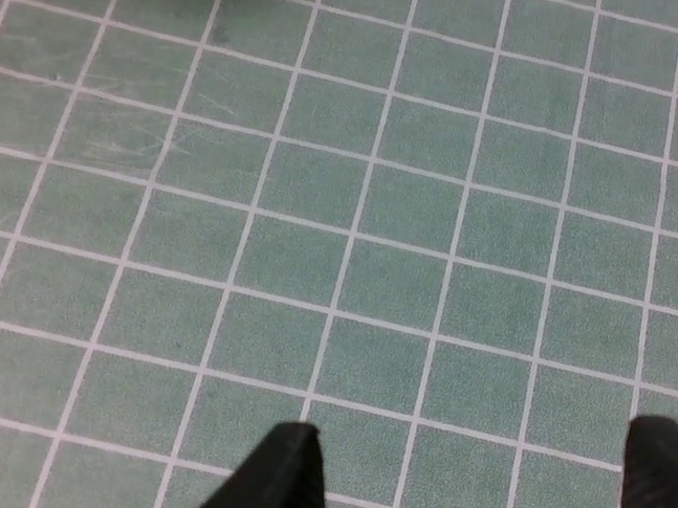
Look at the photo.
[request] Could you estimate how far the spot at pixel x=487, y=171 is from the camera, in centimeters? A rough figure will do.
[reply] 47
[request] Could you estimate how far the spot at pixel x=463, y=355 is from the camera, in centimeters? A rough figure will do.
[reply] 44
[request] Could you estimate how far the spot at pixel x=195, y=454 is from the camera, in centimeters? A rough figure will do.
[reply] 42
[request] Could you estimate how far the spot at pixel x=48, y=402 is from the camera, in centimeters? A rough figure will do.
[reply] 43
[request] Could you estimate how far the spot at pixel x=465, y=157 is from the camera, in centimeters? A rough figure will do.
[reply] 47
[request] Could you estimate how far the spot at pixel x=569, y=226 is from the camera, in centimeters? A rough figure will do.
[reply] 46
